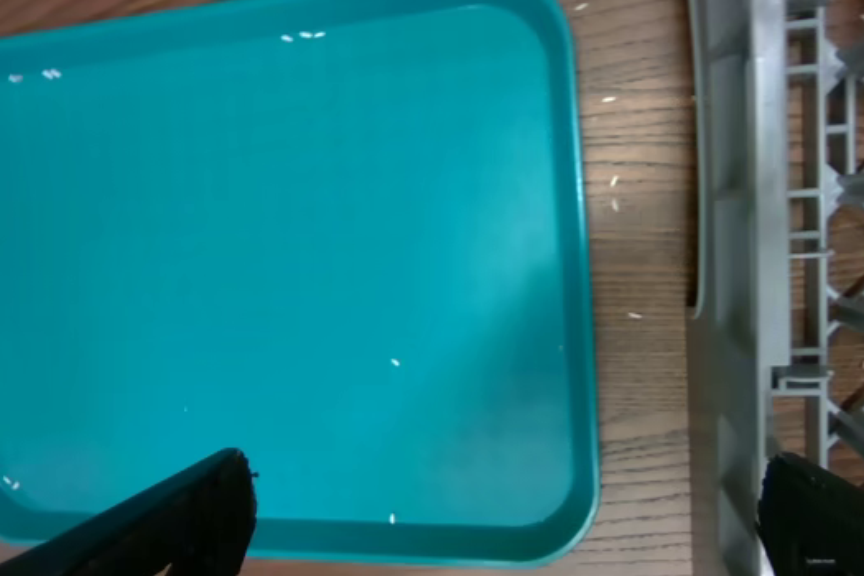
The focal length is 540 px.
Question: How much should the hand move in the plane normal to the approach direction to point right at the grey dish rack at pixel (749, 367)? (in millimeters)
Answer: 78 millimetres to the right and 24 millimetres down

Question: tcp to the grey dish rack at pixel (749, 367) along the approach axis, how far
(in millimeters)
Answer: 73 millimetres

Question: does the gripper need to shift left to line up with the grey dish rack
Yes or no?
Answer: no

